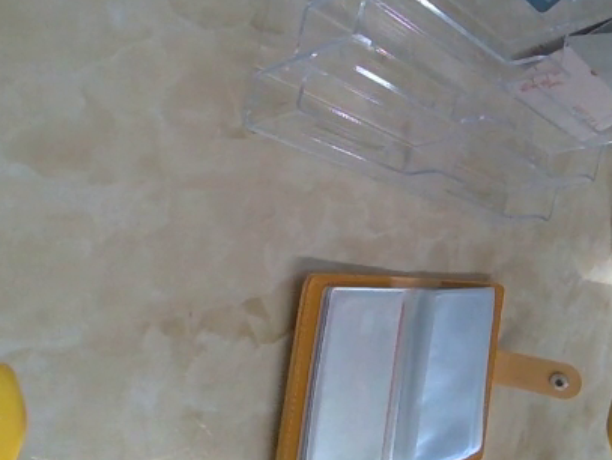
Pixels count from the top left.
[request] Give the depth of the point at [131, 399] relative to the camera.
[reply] 21.0 cm
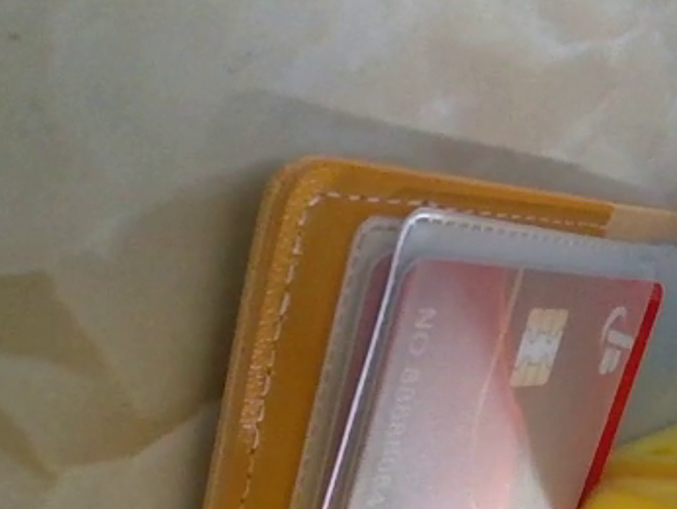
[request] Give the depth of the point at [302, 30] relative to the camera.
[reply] 7.7 cm
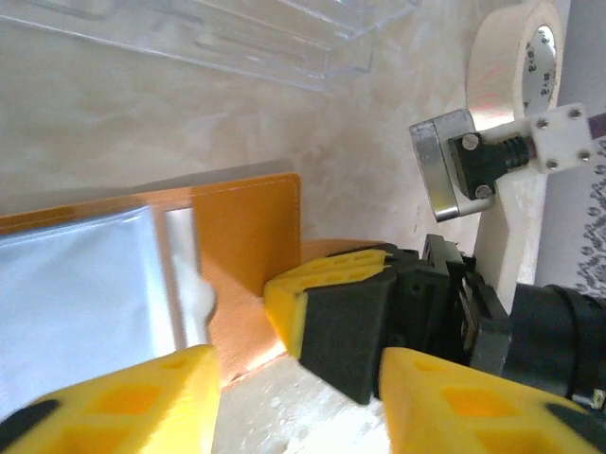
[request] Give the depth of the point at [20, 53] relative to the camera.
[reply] 11.5 cm
